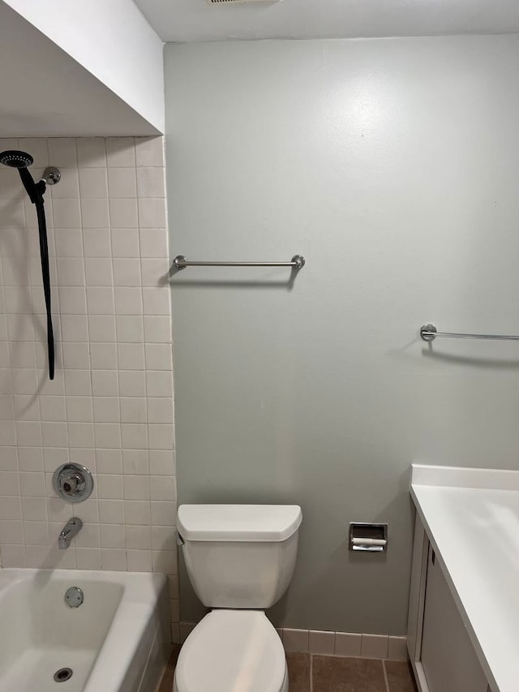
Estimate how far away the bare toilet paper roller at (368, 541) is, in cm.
183.7
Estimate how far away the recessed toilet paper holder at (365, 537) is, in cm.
184.2
